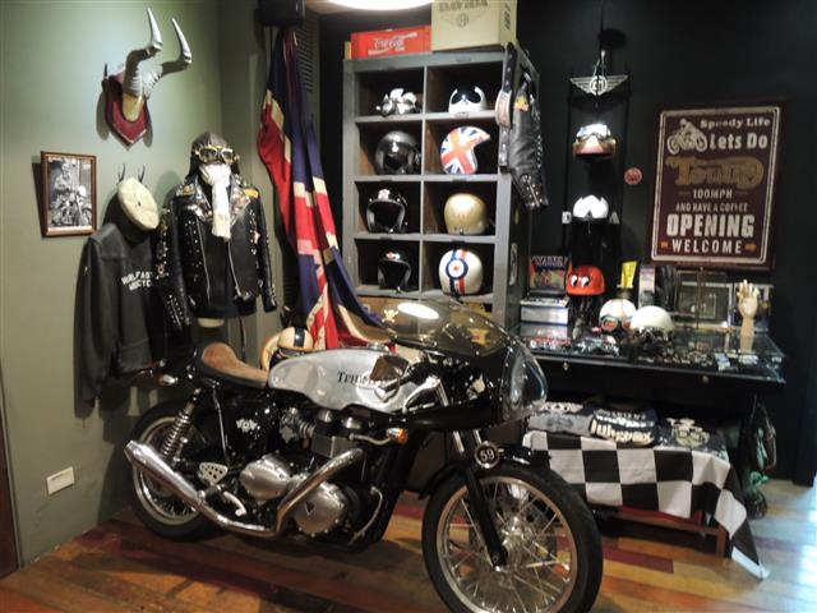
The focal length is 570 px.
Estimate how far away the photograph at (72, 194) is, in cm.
240.1
